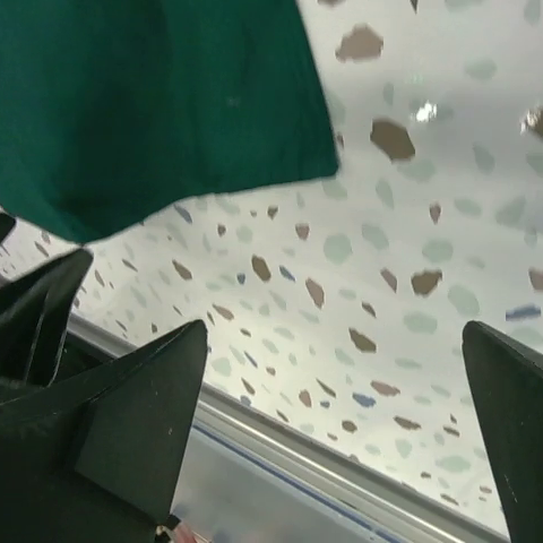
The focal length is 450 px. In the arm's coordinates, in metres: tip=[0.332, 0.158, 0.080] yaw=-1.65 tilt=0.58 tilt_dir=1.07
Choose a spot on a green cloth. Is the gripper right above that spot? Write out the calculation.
Green cloth: pixel (114, 110)
Going straight down, the gripper lands at: (421, 230)
Gap right in the picture ≈ -0.163 m
Gap up in the picture ≈ 0.036 m
Picture right, in the arm's axes = (cos(yaw), sin(yaw)) = (cos(-1.65), sin(-1.65)) = (-0.079, -0.997)
Picture up, in the arm's axes = (-sin(yaw), cos(yaw)) = (0.997, -0.079)
Move = gap right × picture right + gap up × picture up = -0.163 × (-0.079, -0.997) + 0.036 × (0.997, -0.079) = (0.049, 0.160) m
New position = tip + move = (0.332, 0.158) + (0.049, 0.160) = (0.381, 0.318) m
Distance to move = √(0.049² + 0.160²) = 0.167 m
Lined up (within 0.02 m)? 0.167 ≥ 0.02, so no
